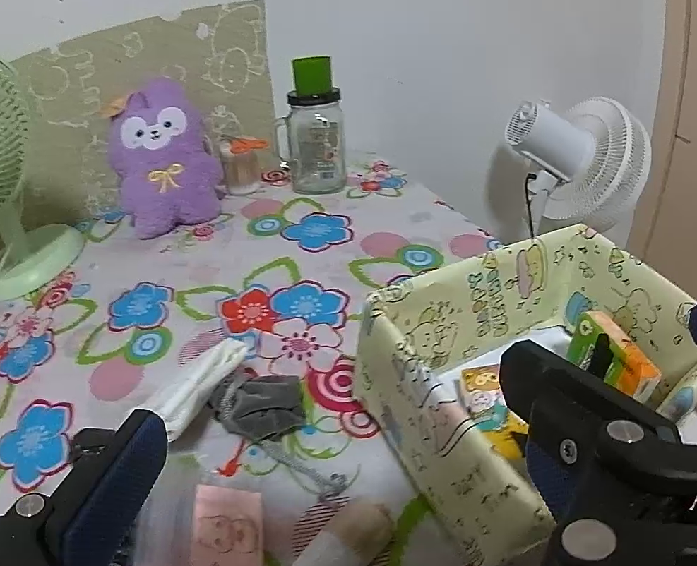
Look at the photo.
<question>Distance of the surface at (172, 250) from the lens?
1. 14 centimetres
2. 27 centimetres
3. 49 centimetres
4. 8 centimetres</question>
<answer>3.</answer>
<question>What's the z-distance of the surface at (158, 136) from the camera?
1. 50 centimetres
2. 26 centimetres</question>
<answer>1.</answer>
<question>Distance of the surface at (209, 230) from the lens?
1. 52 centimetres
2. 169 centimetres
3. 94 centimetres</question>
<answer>1.</answer>
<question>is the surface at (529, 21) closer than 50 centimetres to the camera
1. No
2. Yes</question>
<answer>1.</answer>
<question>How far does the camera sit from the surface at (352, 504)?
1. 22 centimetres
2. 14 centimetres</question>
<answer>1.</answer>
